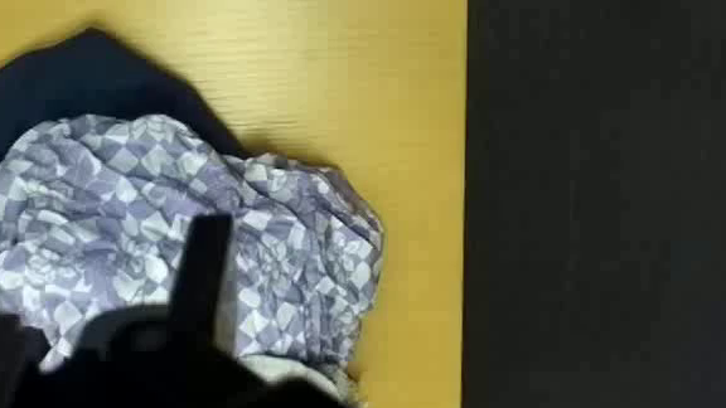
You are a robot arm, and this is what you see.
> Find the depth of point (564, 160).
From the viewpoint of this photo, point (564, 160) is 1.423 metres away.
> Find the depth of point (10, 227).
From the viewpoint of this photo, point (10, 227) is 0.508 metres away.
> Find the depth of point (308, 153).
From the viewpoint of this photo, point (308, 153) is 0.593 metres away.
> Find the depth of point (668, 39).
From the viewpoint of this photo, point (668, 39) is 1.382 metres away.
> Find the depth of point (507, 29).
From the viewpoint of this photo, point (507, 29) is 1.340 metres away.
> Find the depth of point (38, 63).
From the viewpoint of this photo, point (38, 63) is 0.533 metres away.
